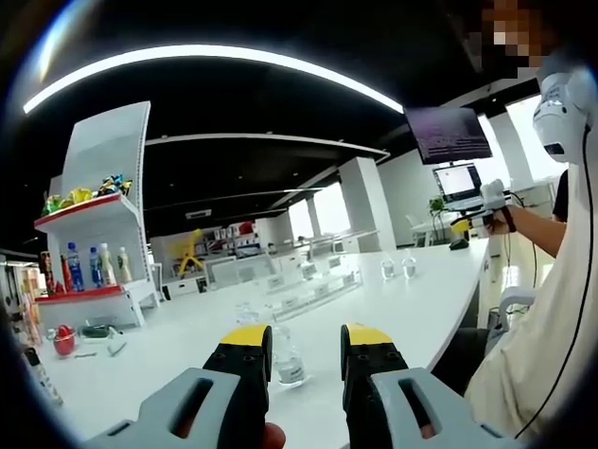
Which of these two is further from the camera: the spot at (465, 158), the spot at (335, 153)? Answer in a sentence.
Between the spot at (335, 153) and the spot at (465, 158), the one that lies farther from the camera is the spot at (335, 153).
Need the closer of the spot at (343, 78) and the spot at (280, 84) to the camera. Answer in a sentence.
In the comparison between the spot at (343, 78) and the spot at (280, 84), the closer to the camera is the spot at (343, 78).
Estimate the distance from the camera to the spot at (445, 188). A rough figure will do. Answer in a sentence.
The z-distance from the camera to the spot at (445, 188) is 0.9 m.
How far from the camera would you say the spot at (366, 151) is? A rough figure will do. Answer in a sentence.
Measured from the camera, the spot at (366, 151) is 4.7 m away.
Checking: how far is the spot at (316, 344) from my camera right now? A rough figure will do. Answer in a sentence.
From the viewpoint of this photo, the spot at (316, 344) is 0.3 m away.
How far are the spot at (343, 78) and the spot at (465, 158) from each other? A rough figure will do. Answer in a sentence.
Taking depth into account, the spot at (343, 78) and the spot at (465, 158) are 1.7 m apart.
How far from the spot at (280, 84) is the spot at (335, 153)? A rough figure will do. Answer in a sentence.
A straight line from the spot at (335, 153) to the spot at (280, 84) would be 2.6 m long.
